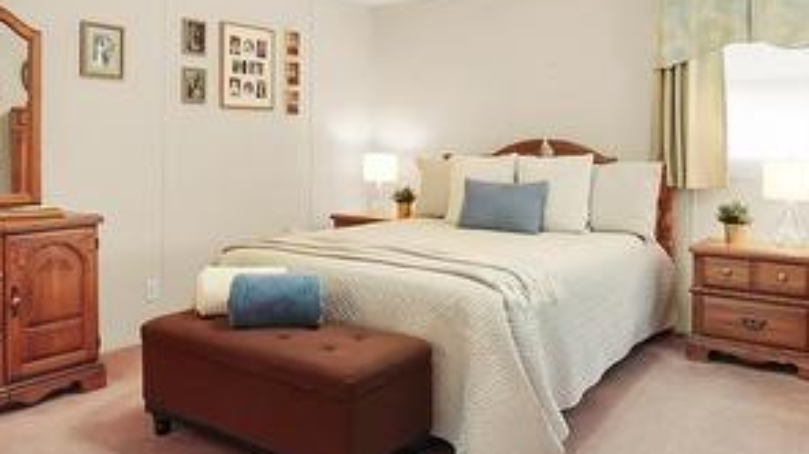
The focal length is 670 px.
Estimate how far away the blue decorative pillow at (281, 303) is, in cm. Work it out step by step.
Endpoints: (227, 301), (324, 300)
Real size ≈ 37.4 cm
Size in the image = sqrt((324 - 227)^2 + (301 - 300)^2) = 97 px
Distance from the camera = focal length * real size / size in the image = 670 * 37.4 / 97 = 258.3 cm
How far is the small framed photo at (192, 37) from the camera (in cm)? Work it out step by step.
Endpoints: (194, 18), (194, 56)
Real size ≈ 23.9 cm
Size in the image = 56 - 18 = 38 px
Distance from the camera = focal length * real size / size in the image = 670 * 23.9 / 38 = 421.4 cm
